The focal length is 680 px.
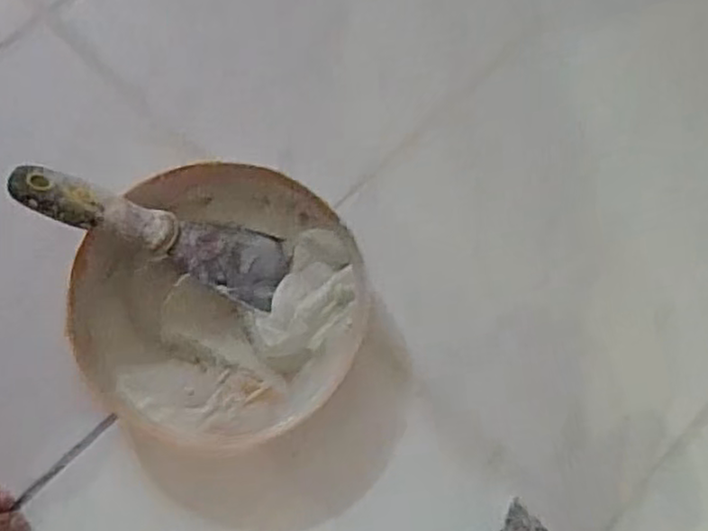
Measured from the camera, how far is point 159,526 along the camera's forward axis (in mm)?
464

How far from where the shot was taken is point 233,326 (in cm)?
48.7

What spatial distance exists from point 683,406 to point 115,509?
40.6 centimetres

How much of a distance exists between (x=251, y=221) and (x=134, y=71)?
0.186 metres

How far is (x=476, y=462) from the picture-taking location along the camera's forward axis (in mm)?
482

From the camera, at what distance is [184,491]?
0.471 meters

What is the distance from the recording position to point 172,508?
468mm

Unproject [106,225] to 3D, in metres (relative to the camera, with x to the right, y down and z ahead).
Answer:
(-0.166, -0.027, 0.459)

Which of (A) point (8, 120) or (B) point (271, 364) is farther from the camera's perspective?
(A) point (8, 120)

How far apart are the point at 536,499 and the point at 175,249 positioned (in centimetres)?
30.6

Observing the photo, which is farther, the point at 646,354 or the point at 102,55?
the point at 102,55

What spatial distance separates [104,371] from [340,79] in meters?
0.305

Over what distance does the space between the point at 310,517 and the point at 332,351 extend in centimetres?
11.5

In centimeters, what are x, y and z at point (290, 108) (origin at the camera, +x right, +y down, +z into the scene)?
(-5.4, -13.3, 57.8)

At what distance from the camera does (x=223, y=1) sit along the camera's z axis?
1.976 feet

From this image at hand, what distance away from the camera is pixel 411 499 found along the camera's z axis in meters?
0.472

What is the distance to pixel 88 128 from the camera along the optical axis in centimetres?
56.2

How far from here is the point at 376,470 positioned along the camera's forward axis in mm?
478

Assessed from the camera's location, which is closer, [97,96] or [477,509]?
[477,509]

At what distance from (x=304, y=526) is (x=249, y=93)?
35.0cm

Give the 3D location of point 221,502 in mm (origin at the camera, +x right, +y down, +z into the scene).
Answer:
(-92, 164, 470)
